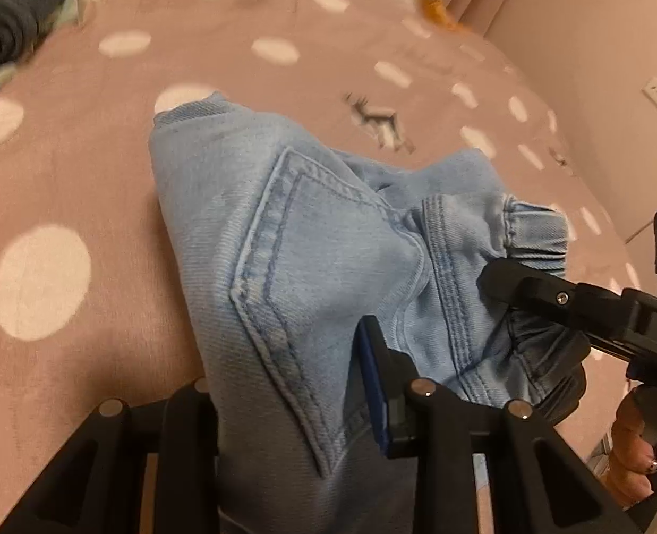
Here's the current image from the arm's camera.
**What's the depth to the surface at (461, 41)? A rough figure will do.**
Depth: 24 inches.

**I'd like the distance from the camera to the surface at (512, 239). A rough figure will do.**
I'd say 6 inches.

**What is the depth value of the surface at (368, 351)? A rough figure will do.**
Approximately 4 inches.

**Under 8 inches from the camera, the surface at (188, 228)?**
yes

